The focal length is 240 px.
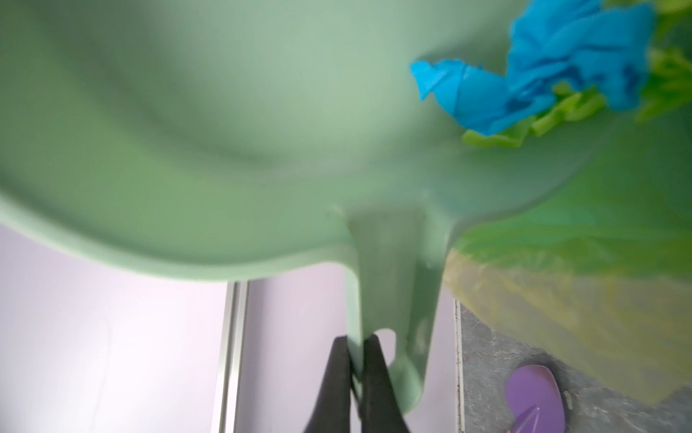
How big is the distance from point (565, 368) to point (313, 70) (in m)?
0.392

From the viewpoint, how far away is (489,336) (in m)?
0.379

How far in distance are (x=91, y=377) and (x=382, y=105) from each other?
53.4 centimetres

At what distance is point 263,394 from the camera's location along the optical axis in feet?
1.295

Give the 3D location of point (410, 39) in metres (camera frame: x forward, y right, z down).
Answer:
(0.071, 0.017, -0.047)

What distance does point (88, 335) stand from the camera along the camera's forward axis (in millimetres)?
354

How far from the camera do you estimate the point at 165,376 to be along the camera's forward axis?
37.0 cm

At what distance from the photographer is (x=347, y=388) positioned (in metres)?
0.067

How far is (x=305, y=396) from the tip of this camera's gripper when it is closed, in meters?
0.415

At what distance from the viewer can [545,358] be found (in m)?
0.301

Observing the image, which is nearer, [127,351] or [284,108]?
[284,108]

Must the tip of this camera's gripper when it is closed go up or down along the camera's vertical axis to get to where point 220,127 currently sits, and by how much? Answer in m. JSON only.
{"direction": "up", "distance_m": 0.073}

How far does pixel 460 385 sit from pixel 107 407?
21.73 inches

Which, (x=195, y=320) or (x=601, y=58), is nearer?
(x=601, y=58)

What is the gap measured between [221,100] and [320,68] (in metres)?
0.028

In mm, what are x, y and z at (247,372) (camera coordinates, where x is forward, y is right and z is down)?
(388, -164, 237)

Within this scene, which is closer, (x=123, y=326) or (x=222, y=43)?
(x=222, y=43)

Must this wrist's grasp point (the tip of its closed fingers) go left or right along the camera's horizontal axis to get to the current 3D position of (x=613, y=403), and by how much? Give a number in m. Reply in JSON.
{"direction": "right", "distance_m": 0.260}

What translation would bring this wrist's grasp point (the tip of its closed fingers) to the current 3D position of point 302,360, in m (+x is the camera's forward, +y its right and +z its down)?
(0.328, -0.082, 0.187)

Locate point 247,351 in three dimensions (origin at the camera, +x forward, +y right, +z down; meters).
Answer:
(0.391, -0.165, 0.208)

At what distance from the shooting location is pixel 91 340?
35.4cm

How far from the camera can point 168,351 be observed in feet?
1.227

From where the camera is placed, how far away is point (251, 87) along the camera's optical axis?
0.210 ft

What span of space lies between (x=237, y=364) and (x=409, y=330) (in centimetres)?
38.0

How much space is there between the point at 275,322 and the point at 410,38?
432 mm
